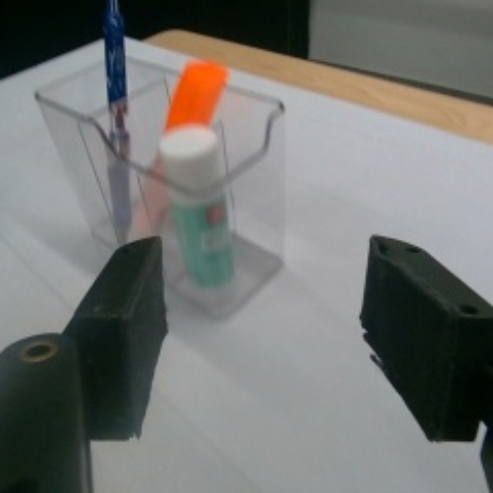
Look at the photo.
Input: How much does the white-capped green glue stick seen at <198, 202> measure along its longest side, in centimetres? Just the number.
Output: 8.1
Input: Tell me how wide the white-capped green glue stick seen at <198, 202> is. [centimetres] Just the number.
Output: 2.3
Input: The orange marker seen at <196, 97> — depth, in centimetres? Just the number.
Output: 21.3
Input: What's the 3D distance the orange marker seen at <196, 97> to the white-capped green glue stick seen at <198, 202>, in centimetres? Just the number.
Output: 6.1
